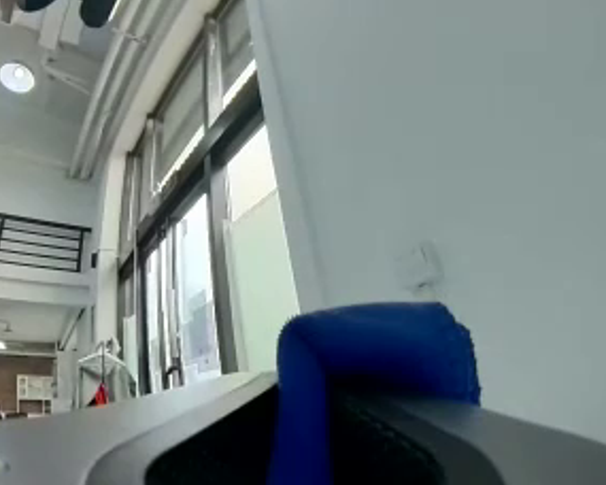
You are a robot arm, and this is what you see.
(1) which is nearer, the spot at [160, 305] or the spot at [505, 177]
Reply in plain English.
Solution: It's the spot at [505, 177].
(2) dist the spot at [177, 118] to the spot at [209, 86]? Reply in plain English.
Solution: Best guess: 1.24 meters.
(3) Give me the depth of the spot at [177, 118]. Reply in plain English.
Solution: The camera is 3.33 meters from the spot at [177, 118].
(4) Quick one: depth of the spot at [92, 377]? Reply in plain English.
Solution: Roughly 2.47 meters.
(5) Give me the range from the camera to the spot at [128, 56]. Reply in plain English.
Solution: About 3.18 meters.
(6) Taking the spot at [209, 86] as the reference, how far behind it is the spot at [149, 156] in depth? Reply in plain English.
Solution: Something like 1.25 meters.
